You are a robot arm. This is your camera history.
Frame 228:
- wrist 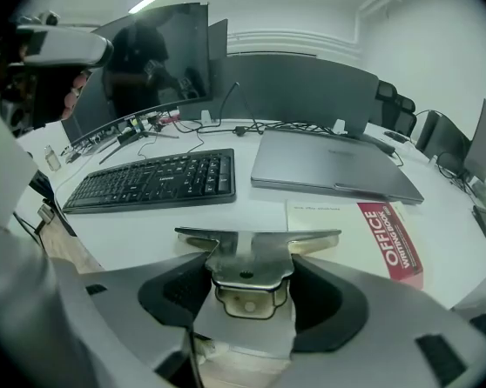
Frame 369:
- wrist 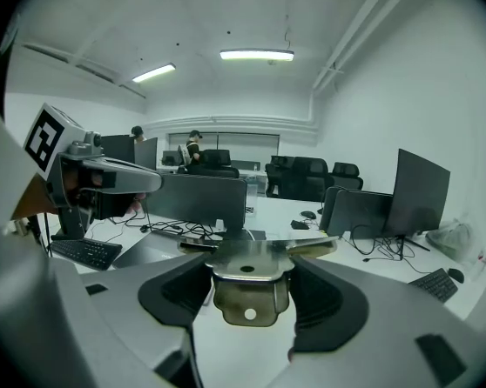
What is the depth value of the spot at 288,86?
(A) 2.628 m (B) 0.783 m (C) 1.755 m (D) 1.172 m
A

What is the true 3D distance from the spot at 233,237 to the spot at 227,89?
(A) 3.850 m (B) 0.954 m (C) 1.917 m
A

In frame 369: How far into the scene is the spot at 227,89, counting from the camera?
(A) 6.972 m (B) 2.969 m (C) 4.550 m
B

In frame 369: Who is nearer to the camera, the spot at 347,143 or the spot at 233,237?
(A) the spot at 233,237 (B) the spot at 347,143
A

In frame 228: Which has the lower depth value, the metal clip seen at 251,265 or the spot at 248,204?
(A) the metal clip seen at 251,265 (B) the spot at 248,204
A

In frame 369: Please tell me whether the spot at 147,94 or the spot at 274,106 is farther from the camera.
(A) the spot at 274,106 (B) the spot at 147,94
B

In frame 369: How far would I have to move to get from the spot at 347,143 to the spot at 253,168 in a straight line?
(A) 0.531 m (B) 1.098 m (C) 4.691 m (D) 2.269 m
D

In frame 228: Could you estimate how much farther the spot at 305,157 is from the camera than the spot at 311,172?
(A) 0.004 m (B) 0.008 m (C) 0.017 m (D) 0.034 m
D

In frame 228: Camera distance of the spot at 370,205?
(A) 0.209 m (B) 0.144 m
B

